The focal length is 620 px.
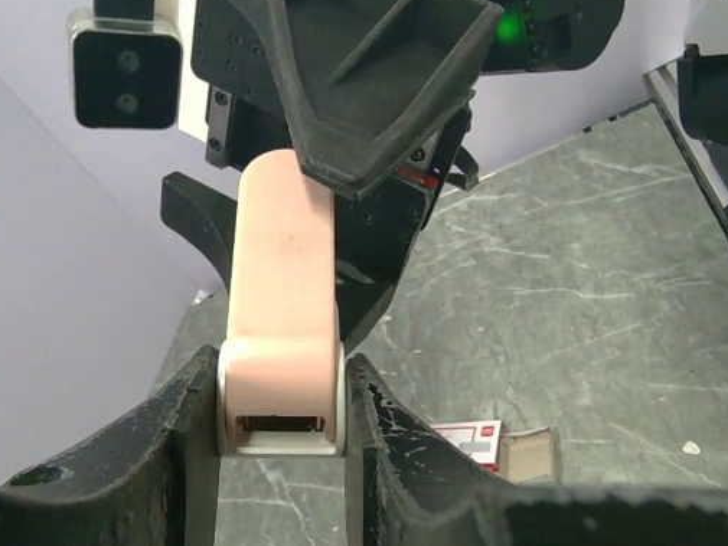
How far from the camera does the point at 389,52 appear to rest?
0.166 meters

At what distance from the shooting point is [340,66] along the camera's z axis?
0.152m

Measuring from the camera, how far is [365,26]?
0.176 metres

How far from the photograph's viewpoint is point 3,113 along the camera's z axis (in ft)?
2.631

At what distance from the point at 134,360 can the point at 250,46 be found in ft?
2.397

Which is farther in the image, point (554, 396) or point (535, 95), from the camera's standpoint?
point (535, 95)

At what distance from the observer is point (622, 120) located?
0.713 metres

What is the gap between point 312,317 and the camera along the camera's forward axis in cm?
12.7

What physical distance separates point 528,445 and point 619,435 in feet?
0.210

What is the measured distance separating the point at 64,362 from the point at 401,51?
721mm

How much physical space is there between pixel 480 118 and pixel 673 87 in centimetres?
21.2

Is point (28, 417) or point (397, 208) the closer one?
point (397, 208)

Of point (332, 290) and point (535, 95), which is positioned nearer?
point (332, 290)

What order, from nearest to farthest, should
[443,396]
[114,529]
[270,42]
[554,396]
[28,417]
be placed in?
[114,529] → [270,42] → [554,396] → [443,396] → [28,417]

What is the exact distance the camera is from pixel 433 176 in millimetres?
212

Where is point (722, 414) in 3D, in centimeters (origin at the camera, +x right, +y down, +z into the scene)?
(23.1, 9.2, 41.6)

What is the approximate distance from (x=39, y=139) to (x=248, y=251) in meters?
0.851

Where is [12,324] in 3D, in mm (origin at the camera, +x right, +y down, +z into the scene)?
(-421, 62, 709)

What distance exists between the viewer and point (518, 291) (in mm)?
603

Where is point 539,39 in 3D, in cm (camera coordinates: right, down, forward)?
(7.5, -10.0, 27.6)

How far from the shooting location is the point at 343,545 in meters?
0.495

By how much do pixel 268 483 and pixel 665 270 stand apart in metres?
0.402

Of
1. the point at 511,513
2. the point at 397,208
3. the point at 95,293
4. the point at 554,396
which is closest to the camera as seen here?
the point at 511,513
